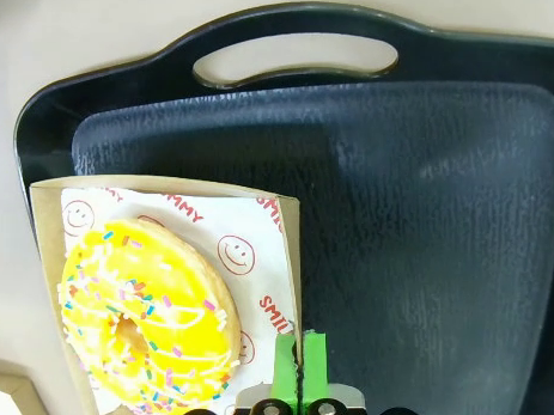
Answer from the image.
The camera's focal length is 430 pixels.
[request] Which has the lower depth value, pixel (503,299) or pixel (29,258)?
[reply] Pixel (503,299).
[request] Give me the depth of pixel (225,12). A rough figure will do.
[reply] 18 cm.
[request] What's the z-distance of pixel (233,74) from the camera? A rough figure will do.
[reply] 19 cm.
